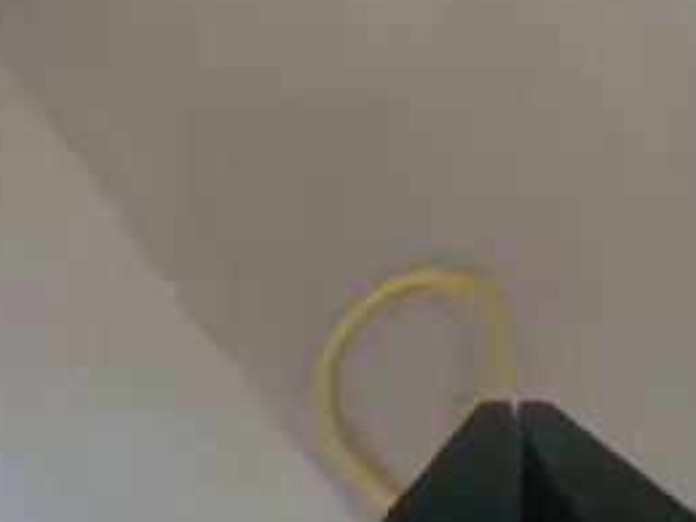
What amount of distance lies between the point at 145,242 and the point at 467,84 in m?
0.060

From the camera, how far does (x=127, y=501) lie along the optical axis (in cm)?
16.4

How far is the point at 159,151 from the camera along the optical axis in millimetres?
148

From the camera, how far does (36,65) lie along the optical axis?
148mm

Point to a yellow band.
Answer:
[376,357]

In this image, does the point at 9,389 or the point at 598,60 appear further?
the point at 9,389

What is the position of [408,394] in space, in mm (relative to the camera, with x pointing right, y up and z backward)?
(11, -23, -152)

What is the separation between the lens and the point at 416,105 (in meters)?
0.141

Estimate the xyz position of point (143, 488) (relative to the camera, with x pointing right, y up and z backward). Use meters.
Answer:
(-0.037, -0.042, -0.163)

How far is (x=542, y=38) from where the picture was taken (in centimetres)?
13.6

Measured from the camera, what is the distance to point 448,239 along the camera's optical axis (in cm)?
14.5

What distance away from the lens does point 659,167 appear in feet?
0.451

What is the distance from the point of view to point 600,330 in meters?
0.145

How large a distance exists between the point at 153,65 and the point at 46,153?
0.94 inches

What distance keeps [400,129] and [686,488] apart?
80 mm

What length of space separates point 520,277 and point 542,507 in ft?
0.221

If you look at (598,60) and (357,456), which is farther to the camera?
(357,456)
